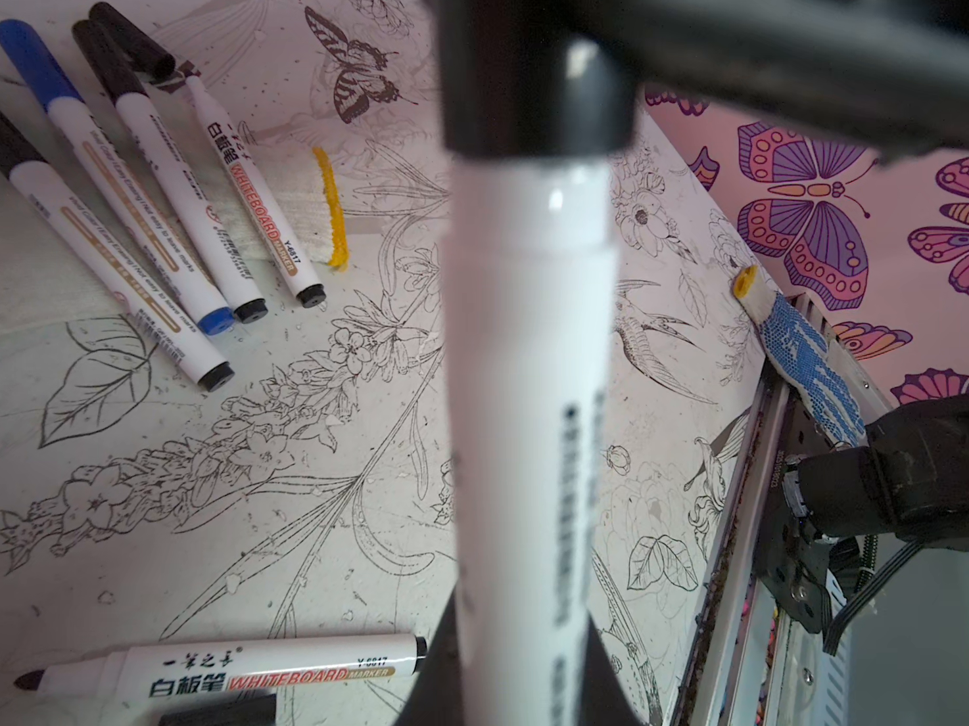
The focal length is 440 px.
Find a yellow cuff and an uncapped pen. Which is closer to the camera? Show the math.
Yellow cuff: pixel (333, 203), depth ≈ 24.5 cm
Uncapped pen: pixel (217, 670), depth ≈ 15.1 cm
Compare the depths: 15.1 < 24.5
Answer: uncapped pen
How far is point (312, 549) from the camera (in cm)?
18.9
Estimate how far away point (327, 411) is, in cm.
21.3
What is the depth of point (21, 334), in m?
0.16
